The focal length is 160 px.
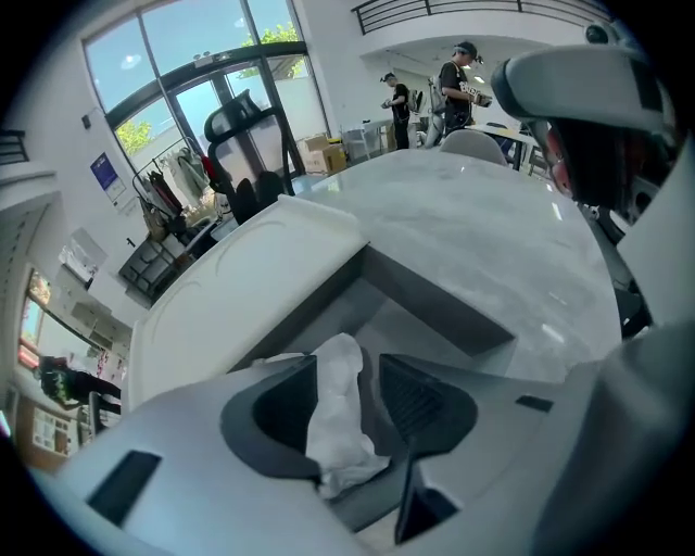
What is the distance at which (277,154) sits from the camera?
0.621 meters

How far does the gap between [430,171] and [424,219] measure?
0.772 feet

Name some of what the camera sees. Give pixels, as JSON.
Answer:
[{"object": "open box", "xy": [434, 303]}]

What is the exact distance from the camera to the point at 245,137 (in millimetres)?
571

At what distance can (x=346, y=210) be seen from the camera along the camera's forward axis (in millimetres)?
287

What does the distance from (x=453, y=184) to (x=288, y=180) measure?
2.294 feet

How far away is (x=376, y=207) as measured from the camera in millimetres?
273

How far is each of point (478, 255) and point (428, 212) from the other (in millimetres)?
109

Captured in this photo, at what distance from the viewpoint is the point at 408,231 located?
8.57 inches

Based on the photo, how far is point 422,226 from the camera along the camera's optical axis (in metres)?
0.219

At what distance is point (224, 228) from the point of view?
2.201 m

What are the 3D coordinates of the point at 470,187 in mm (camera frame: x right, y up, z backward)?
(255, 186, -268)

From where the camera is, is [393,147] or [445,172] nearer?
[445,172]

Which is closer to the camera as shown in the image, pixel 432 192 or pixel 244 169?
pixel 432 192

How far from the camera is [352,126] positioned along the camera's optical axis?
7.737 ft

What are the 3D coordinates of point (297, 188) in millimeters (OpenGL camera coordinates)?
(-859, 1505, -2529)

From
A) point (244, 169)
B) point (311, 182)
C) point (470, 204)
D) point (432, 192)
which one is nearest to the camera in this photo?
point (470, 204)

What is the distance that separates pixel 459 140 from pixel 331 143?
114.94 inches
